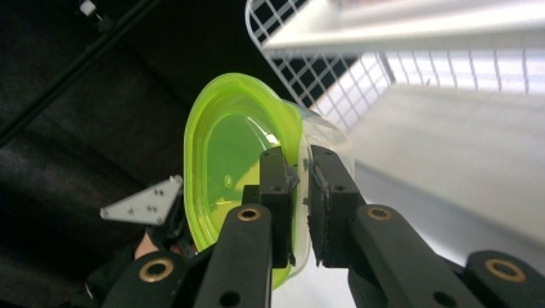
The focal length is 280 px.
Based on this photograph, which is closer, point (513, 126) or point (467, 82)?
point (513, 126)

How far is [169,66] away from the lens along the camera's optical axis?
111.5 centimetres

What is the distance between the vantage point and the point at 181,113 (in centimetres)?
120.2

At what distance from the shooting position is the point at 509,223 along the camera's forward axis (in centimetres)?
23.3

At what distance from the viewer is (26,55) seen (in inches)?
34.55

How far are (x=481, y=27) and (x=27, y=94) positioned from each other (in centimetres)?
119.9

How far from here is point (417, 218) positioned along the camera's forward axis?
0.297 meters

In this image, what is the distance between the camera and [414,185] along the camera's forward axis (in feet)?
1.013

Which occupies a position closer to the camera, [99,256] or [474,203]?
[474,203]

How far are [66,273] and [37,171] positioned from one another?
473 mm

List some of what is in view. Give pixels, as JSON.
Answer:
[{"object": "lid", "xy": [232, 159]}]

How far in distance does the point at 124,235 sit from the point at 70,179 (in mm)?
335

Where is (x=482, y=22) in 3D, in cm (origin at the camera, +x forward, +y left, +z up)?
(12.8, -9.7, 6.1)

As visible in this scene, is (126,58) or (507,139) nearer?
(507,139)

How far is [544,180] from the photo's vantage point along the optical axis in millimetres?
238

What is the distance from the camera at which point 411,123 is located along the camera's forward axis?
1.210ft

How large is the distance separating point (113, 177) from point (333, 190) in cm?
125.0

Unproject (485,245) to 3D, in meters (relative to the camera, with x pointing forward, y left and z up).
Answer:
(0.246, -0.189, -0.082)
